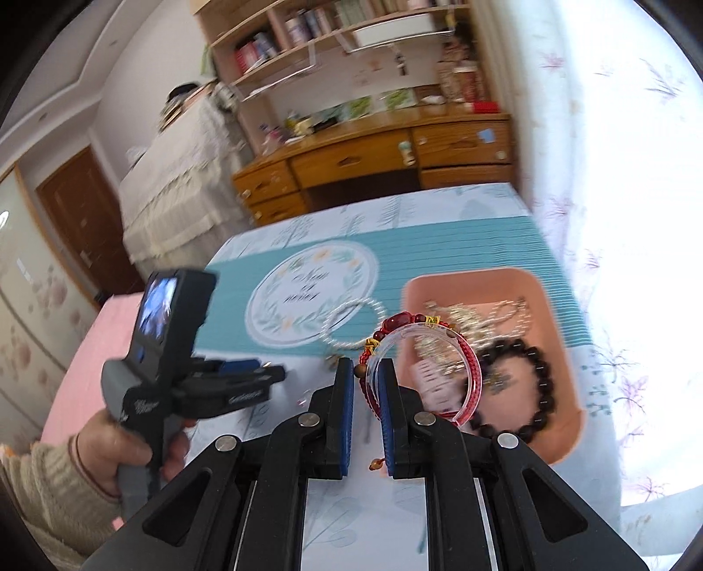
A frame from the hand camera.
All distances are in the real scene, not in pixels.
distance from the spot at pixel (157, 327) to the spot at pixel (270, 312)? 225mm
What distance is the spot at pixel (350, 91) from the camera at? 1112mm
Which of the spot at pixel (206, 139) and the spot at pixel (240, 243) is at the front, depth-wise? the spot at pixel (240, 243)
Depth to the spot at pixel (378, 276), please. 344mm
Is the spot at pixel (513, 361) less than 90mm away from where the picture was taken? no
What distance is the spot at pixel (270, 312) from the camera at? 362mm
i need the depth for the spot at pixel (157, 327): 138mm
